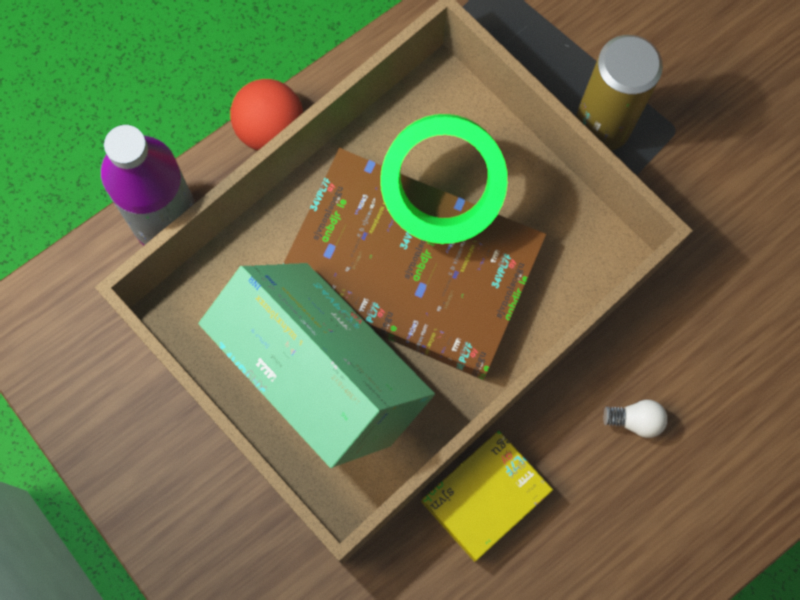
<question>How far is the bulb near (638, 418) from where the picture was taken?</question>
<answer>Maybe 100.2 cm.</answer>
<question>Is the box near (486, 495) at less than 200 cm from the camera? Return a boolean.</question>
<answer>True</answer>
<question>In the actual world, the bulb near (638, 418) is how far from the book near (412, 272)?</question>
<answer>Best guess: 22.9 cm.</answer>
<question>Tell me the distance from the viewpoint to the book near (412, 272).</question>
<answer>I'd estimate 102.6 cm.</answer>
